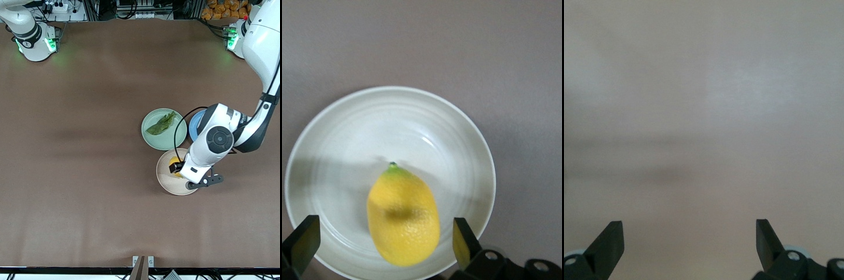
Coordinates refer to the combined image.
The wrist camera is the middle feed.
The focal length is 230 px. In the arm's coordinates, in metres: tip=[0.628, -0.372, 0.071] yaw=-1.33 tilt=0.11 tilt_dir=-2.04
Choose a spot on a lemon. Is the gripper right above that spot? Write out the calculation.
Lemon: pixel (403, 217)
Where the gripper would land: (386, 217)
Error right in the picture ~ 0.014 m
Error up in the picture ~ 0.001 m
Picture right, in the arm's axes = (cos(yaw), sin(yaw)) = (cos(-1.33), sin(-1.33)) = (0.238, -0.971)
Picture up, in the arm's axes = (-sin(yaw), cos(yaw)) = (0.971, 0.238)
Move = error right * picture right + error up * picture up = 0.014 * (0.238, -0.971) + 0.001 * (0.971, 0.238) = (0.004, -0.013) m
New position = tip + move = (0.628, -0.372) + (0.004, -0.013) = (0.632, -0.385) m
Length of the move = sqrt(0.004**2 + (-0.013)**2) = 0.014 m
Lined up (within 0.02 m)? 0.014 < 0.02, so yes
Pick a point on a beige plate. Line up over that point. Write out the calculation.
Beige plate: pixel (359, 134)
Where the gripper would land: (386, 217)
Error right in the picture ~ -0.022 m
Error up in the picture ~ 0.061 m
Picture right, in the arm's axes = (cos(yaw), sin(yaw)) = (cos(-1.33), sin(-1.33)) = (0.238, -0.971)
Picture up, in the arm's axes = (-sin(yaw), cos(yaw)) = (0.971, 0.238)
Move = error right * picture right + error up * picture up = -0.022 * (0.238, -0.971) + 0.061 * (0.971, 0.238) = (0.054, 0.036) m
New position = tip + move = (0.628, -0.372) + (0.054, 0.036) = (0.682, -0.336) m
Length of the move = sqrt(0.054**2 + 0.036**2) = 0.065 m
Already lined up (within 0.02 m)? 0.065 >= 0.02, so no
